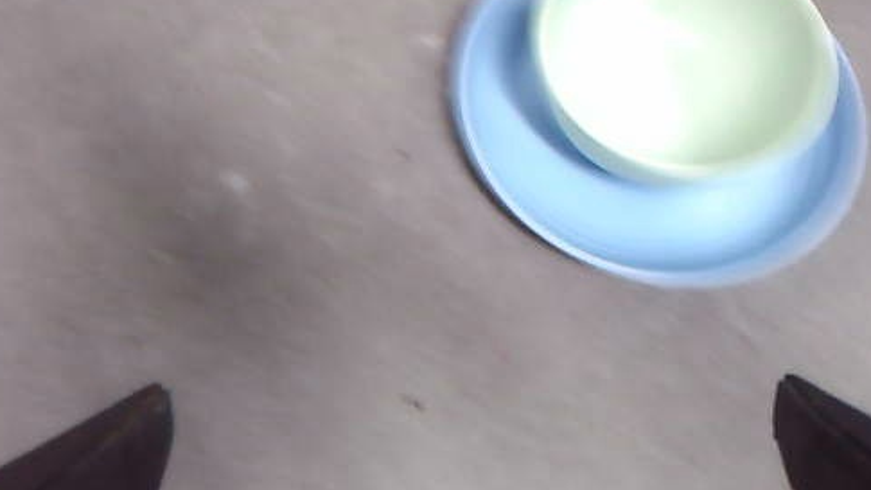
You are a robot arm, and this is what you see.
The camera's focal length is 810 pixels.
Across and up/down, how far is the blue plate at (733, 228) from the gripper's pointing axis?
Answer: Right by 0.121 m and down by 0.075 m.
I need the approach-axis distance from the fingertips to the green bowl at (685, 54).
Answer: 0.325 m.
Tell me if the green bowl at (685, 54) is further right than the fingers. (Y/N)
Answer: Y.
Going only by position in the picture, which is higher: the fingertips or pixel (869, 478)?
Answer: The fingertips.
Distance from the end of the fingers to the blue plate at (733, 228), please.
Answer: 0.293 m.
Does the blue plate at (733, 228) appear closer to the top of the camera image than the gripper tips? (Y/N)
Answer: Y.
